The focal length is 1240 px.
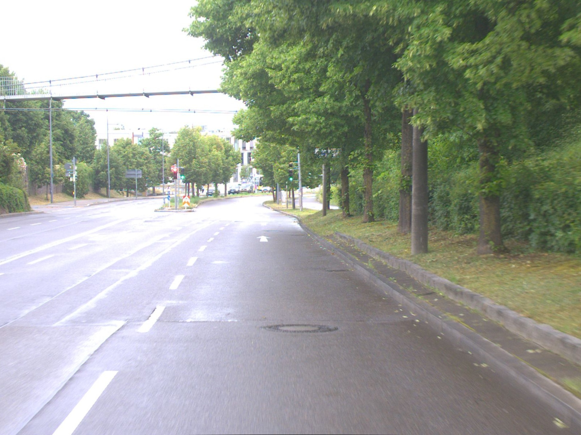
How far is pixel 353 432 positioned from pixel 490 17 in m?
11.3

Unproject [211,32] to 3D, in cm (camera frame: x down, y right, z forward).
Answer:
(-428, -182, 2887)

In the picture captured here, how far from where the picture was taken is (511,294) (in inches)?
550

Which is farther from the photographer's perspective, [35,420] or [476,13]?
[476,13]

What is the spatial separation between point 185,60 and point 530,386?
5873 cm

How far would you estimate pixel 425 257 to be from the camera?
2130 centimetres

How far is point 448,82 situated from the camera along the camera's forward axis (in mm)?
19470

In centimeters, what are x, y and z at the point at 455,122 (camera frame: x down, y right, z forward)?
(-133, 232, 1747)

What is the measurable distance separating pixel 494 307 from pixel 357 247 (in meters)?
16.3

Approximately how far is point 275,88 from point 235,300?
22375mm

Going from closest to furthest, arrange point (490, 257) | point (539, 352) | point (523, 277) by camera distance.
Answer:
point (539, 352), point (523, 277), point (490, 257)

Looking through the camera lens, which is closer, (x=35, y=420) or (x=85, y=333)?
(x=35, y=420)

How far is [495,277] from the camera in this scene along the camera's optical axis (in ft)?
53.8

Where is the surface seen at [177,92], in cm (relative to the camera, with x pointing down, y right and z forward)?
(-699, -636, 7013)

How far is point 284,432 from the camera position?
7.94m

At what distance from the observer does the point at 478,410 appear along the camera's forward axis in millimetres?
8820

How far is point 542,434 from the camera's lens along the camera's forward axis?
7.93 m

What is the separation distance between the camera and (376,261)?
79.5ft

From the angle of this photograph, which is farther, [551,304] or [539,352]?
[551,304]

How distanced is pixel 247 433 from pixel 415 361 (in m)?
3.46

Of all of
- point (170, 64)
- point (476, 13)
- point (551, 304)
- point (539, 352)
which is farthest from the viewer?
point (170, 64)

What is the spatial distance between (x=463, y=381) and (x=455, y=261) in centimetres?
980

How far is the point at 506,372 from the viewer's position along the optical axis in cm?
1035
